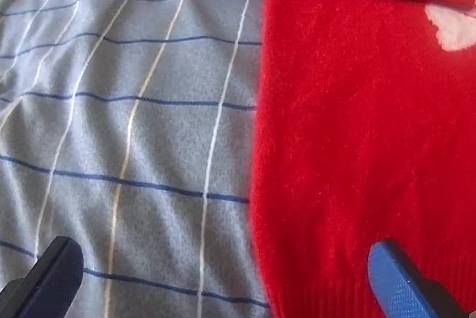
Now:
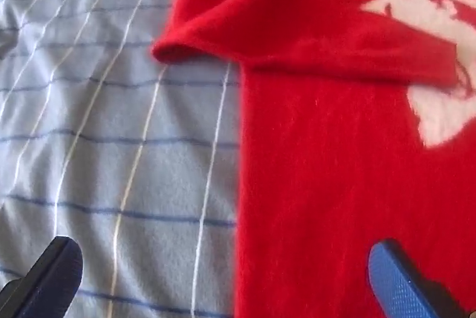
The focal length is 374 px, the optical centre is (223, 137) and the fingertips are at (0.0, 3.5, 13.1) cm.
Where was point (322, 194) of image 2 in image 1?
[343, 82]
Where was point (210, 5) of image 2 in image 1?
out of view
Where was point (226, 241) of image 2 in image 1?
[244, 123]
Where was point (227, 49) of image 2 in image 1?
out of view
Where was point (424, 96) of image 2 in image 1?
[442, 12]
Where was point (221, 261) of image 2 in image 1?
[238, 141]
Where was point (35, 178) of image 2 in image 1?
[56, 76]
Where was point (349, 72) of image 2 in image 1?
out of view
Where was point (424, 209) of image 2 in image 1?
[445, 101]
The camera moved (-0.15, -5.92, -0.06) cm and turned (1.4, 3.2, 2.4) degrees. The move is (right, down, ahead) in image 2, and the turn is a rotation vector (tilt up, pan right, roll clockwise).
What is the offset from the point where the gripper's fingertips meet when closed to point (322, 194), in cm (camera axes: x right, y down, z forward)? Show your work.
Same point in image 1: (343, 82)
Lens distortion: small
With the camera's turn undone = (343, 82) rotated by (-1.4, -3.2, -2.4) degrees = (318, 88)
Parallax in y = 88 - 194 = -106 px
Pixels from centre = 88 - 137 = -49 px
Depth = (focal length * move down - pixels from centre * move ahead) / parallax = (374 * (-5.92) - (-49) * (-0.06)) / (-106) = (-2214.08 - 2.94) / (-106) = -2217.02 / (-106) = 20.9 cm
Right of the camera: about 5.7 cm
Down from the camera: about 3.3 cm
From the fingertips = (right, down, depth) - fingertips = (5.7, 3.3, 20.9) - (0.0, 3.5, 13.1) = (5.7, -0.2, 7.8) cm
Would the fingertips close on that exact spot? no
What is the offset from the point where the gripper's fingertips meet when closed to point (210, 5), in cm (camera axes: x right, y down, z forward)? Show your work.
Same point in image 1: out of view, so can't triangulate
Depth by eye: about 28.8 cm
Right of the camera: about -1.0 cm
Down from the camera: about -10.6 cm
From the fingertips = (right, down, depth) - fingertips = (-1.0, -10.6, 28.8) - (0.0, 3.5, 13.1) = (-1.0, -14.1, 15.7) cm
Would the fingertips close on that exact spot? no
